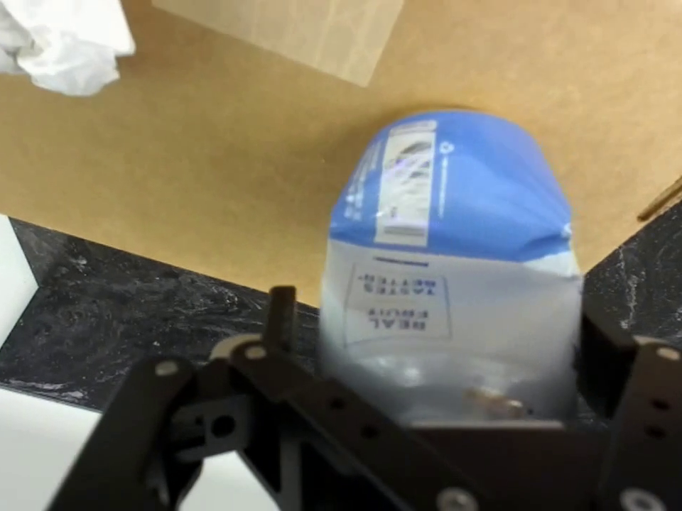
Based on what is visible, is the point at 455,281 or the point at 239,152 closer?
the point at 455,281

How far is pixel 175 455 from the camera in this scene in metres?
0.11

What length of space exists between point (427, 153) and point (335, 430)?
3.75 inches

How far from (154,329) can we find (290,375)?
44.7cm

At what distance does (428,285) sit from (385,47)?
0.08 meters

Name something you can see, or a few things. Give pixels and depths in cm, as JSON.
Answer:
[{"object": "blue can", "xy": [459, 198], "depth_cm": 14.6}, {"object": "paper", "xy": [20, 42], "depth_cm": 15.3}]

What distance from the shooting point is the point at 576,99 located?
0.17m

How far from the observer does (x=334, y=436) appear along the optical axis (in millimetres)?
84

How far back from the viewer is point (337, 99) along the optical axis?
18.5cm

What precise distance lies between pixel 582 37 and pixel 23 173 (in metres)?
0.24

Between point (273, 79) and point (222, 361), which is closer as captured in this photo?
point (222, 361)

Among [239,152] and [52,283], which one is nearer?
[239,152]

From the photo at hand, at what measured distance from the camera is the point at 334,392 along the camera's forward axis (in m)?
0.10

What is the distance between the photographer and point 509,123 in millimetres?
171

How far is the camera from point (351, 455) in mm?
80

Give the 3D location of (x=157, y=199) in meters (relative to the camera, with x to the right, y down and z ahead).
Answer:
(-0.087, -0.026, 0.245)

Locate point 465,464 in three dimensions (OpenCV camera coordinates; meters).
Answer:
(0.021, 0.035, 0.088)

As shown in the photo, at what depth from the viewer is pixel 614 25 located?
0.498ft
